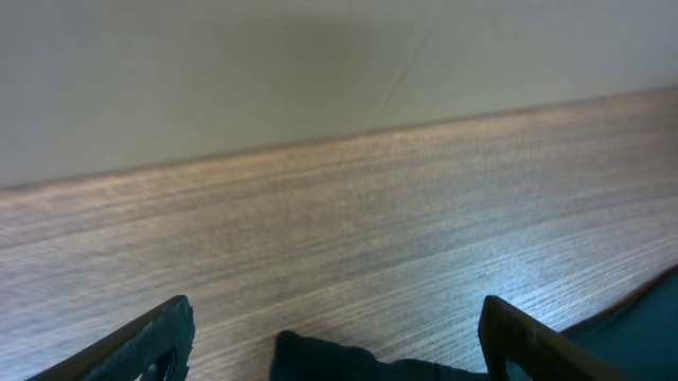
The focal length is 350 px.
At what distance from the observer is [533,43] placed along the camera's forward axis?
8.74 inches

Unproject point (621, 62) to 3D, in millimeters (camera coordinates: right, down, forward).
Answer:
(244, -111, 295)

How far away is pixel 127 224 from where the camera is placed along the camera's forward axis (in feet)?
0.605

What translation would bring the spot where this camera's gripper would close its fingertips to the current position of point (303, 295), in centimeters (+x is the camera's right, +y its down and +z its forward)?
(-1.9, 2.4, 9.5)

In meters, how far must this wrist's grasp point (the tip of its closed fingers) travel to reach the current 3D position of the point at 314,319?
0.098

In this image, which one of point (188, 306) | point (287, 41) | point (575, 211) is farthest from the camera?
point (575, 211)

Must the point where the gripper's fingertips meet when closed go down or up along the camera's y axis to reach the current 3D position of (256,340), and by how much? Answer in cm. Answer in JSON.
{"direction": "down", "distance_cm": 4.2}

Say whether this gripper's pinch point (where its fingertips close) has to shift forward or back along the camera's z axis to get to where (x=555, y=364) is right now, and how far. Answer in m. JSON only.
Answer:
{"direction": "back", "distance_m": 0.032}

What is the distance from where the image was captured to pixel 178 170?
0.673 ft

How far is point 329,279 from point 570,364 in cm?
14.7

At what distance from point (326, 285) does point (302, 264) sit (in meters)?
0.018

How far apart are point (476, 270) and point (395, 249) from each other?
0.056 meters

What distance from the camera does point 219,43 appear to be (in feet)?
0.469

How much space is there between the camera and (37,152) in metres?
0.163

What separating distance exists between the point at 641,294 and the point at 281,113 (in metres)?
0.284

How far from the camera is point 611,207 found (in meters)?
0.281

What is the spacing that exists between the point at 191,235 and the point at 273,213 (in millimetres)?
47

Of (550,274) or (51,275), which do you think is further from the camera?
(550,274)

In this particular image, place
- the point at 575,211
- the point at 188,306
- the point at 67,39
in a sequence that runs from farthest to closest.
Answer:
the point at 575,211 → the point at 67,39 → the point at 188,306

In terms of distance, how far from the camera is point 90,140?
167mm

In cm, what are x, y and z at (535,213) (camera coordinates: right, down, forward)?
(14.8, 1.7, 25.8)

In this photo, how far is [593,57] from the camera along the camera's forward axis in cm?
26.9

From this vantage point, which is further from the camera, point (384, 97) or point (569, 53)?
point (569, 53)

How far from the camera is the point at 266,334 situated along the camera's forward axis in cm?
17.6

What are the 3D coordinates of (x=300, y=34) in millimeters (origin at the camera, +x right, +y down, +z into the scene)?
(-17, -70, 153)

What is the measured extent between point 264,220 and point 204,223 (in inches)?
1.31
